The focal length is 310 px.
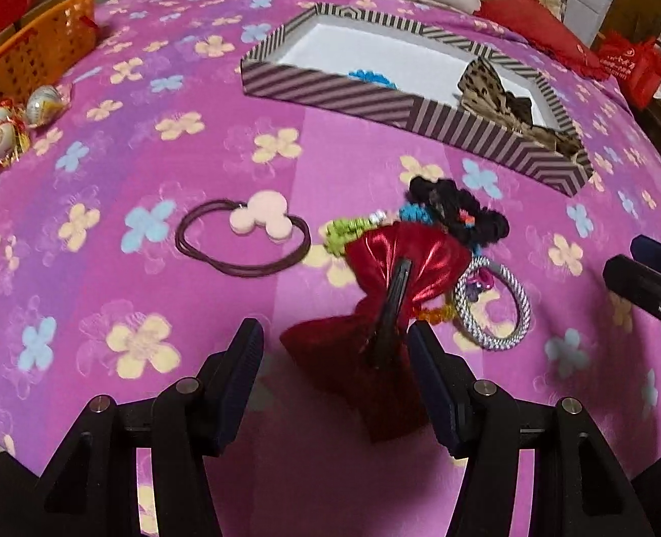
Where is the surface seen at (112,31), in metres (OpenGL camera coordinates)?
(-0.397, 0.417, -0.331)

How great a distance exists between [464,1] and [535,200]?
83.7cm

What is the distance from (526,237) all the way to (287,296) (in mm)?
174

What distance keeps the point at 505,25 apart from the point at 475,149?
703 mm

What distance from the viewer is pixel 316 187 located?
0.643ft

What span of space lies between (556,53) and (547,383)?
0.820m

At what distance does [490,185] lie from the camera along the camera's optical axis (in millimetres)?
217

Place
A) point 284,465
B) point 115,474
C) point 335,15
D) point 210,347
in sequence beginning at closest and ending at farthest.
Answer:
1. point 115,474
2. point 284,465
3. point 210,347
4. point 335,15

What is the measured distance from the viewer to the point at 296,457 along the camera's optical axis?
123 mm

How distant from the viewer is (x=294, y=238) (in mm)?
176

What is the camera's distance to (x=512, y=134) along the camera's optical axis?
7.82 inches

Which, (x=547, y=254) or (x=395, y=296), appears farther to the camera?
(x=547, y=254)

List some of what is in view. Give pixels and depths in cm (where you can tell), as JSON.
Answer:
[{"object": "black scrunchie", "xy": [459, 211], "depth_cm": 17.3}, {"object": "striped box", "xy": [338, 97], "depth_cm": 22.1}, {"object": "silver braided ring", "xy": [494, 306]}, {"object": "pink-charm hair tie", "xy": [246, 235]}, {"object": "orange basket", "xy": [29, 48]}, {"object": "red satin bow clip", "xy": [389, 291], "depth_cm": 14.2}]

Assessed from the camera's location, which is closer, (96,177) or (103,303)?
(103,303)

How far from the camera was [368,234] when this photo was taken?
157mm

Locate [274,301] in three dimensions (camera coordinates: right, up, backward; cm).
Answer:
(-2.9, -1.7, -15.8)

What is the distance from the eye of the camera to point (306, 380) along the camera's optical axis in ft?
0.462

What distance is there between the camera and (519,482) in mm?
119
